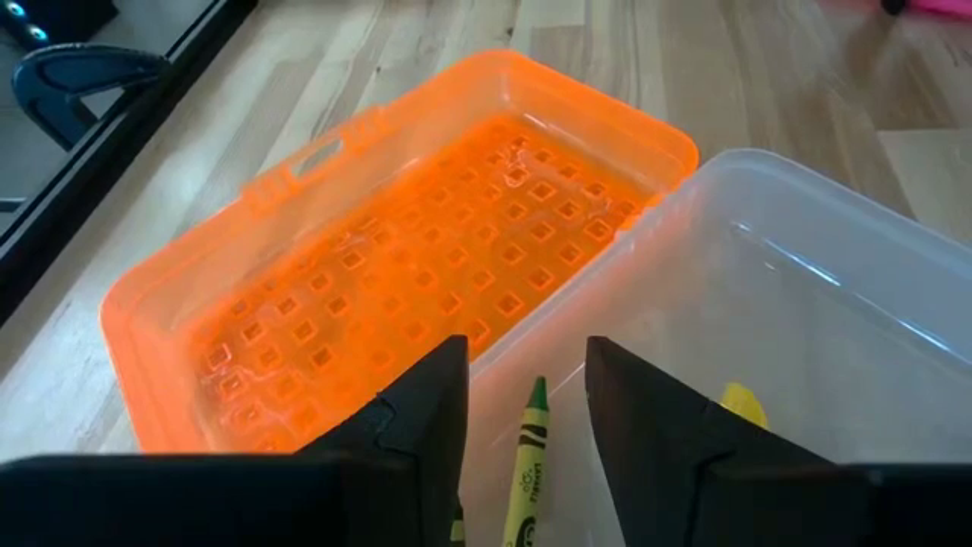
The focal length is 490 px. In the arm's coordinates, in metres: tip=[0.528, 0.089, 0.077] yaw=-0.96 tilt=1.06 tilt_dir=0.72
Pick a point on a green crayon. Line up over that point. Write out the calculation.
Green crayon: at (530, 462)
Spot straight below the gripper: (557, 460)
Gap right in the image ~ -0.008 m
Gap up in the image ~ -0.001 m
Image right, in the arm's axes = (cos(yaw), sin(yaw)) = (cos(-0.96), sin(-0.96)) = (0.574, -0.819)
Image up, in the arm's axes = (-sin(yaw), cos(yaw)) = (0.819, 0.574)
Move = gap right * image right + gap up * image up = -0.008 * (0.574, -0.819) + (-0.001) * (0.819, 0.574) = (-0.005, 0.006) m
Target = tip + move = (0.528, 0.089) + (-0.005, 0.006) = (0.523, 0.095) m
Length of the move = sqrt((-0.005)**2 + 0.006**2) = 0.008 m
Lined up before moving (within 0.02 m)? 0.008 < 0.02, so yes
